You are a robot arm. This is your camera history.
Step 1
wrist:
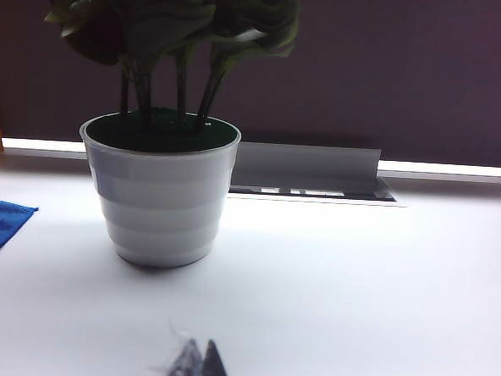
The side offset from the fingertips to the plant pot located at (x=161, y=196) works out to 62 mm left.
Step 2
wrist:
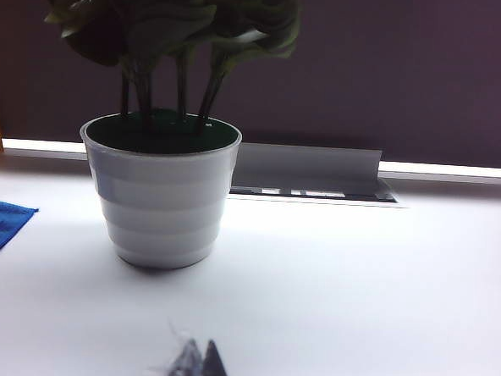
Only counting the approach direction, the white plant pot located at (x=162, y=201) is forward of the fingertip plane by 241 mm.
